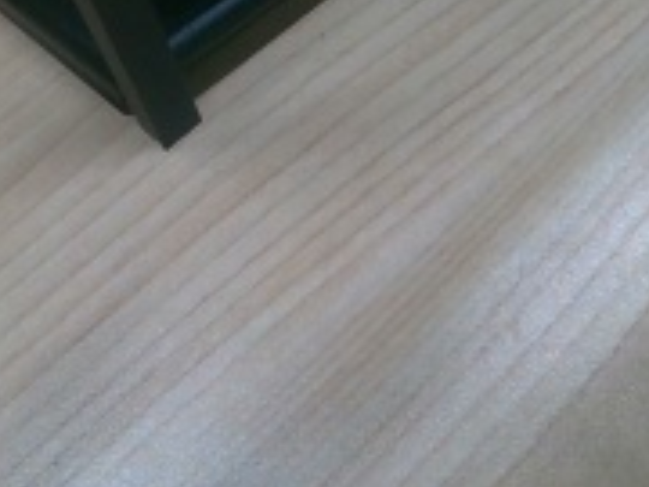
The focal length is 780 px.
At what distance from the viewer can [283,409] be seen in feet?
0.539

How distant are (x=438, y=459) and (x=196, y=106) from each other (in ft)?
0.389

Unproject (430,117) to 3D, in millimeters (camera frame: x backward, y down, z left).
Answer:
(-202, -32, -26)

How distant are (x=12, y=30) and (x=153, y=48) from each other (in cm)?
9.1

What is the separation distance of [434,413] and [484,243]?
1.63 inches

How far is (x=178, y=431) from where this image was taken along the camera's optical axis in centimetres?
16.5

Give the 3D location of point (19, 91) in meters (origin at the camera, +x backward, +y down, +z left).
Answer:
(-0.237, -0.048, 0.097)

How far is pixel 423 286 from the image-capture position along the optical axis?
17.5 centimetres

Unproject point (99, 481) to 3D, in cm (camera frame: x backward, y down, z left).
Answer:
(-16.1, 5.0, 4.8)

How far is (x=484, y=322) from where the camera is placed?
169 millimetres

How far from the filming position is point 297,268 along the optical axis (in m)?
0.183

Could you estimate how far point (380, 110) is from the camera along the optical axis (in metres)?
0.206

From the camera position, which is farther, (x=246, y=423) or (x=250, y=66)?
(x=250, y=66)

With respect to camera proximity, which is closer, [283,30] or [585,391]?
[585,391]

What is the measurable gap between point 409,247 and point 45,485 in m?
0.096

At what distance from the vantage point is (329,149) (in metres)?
0.202

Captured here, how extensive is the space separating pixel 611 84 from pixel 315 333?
0.095 meters

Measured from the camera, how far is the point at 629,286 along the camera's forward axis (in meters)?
0.168

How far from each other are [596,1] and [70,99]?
0.492 feet

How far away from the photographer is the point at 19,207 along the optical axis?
20.9cm

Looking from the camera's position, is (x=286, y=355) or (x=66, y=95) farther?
(x=66, y=95)
